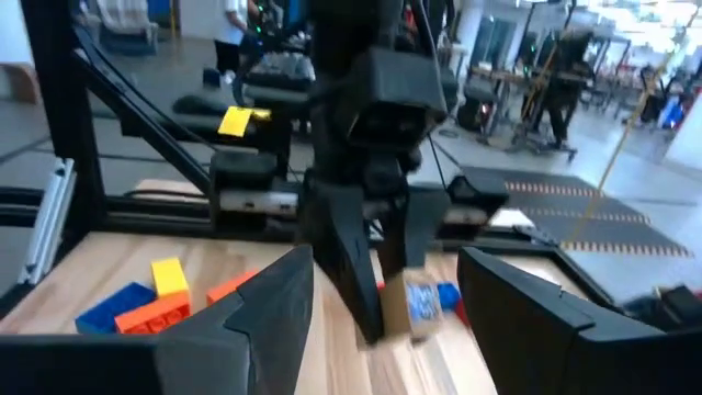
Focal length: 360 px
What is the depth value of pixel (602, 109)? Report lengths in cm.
451.3 centimeters

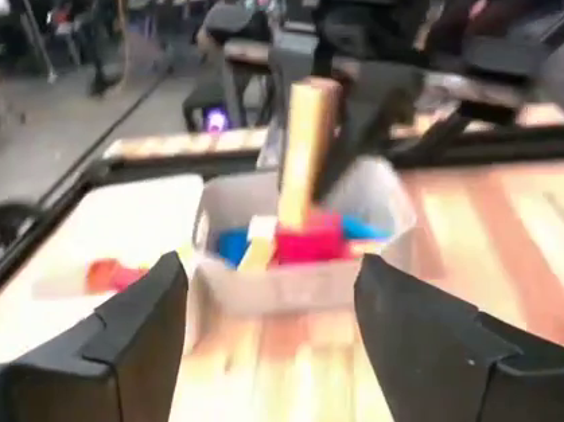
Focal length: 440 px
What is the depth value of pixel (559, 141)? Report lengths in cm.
60.9 centimeters

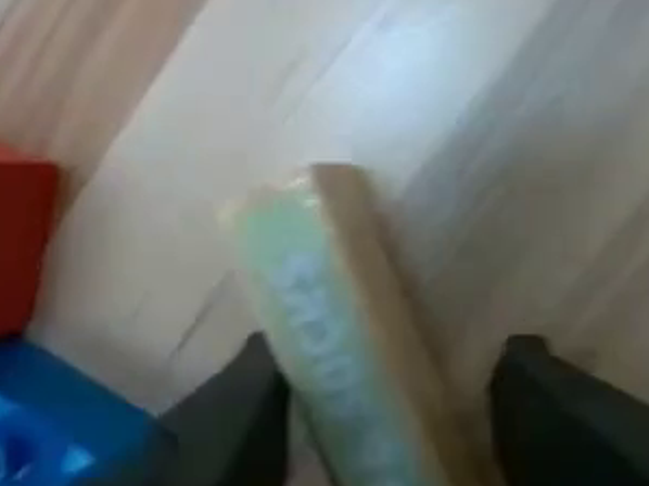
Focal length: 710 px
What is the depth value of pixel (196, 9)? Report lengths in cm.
10.3 centimeters

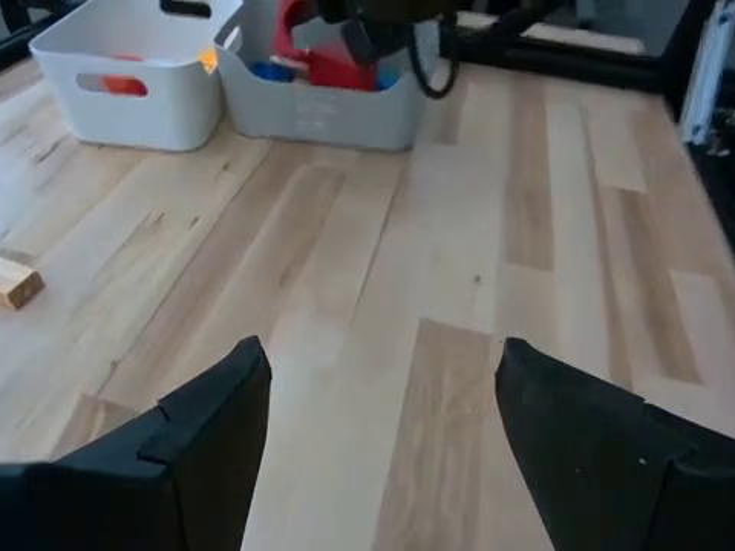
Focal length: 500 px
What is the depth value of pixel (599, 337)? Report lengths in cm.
33.4 centimeters

